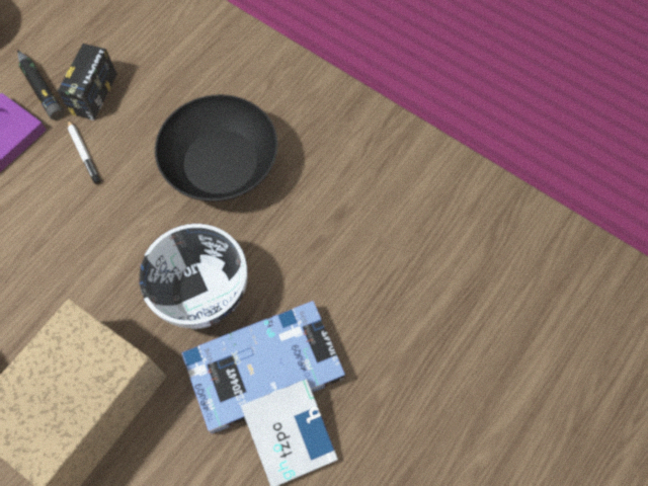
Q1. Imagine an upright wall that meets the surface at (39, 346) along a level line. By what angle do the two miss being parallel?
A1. 90 degrees

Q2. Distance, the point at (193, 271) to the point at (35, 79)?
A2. 0.282 metres

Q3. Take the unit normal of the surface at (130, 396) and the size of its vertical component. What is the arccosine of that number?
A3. 90 degrees

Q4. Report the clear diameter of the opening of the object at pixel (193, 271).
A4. 0.089 metres

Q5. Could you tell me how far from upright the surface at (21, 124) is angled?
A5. 90 degrees

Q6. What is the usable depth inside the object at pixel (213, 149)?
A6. 0.030 metres

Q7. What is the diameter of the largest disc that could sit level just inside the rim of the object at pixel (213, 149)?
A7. 0.117 metres

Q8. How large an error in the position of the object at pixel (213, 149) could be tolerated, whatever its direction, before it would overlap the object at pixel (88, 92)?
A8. 0.088 metres

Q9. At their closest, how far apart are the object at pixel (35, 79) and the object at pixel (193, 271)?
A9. 0.208 metres

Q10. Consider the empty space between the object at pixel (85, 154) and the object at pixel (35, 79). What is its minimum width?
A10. 0.009 metres

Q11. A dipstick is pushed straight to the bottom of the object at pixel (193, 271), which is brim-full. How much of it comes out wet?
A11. 0.045 metres

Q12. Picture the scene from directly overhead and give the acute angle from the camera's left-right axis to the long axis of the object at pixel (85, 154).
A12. 61 degrees

